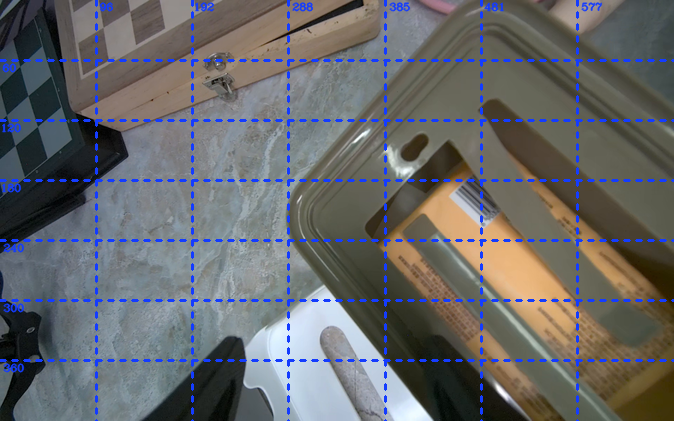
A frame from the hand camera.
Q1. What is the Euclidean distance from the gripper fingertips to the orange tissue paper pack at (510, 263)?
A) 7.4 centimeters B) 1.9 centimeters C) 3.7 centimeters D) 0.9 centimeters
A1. A) 7.4 centimeters

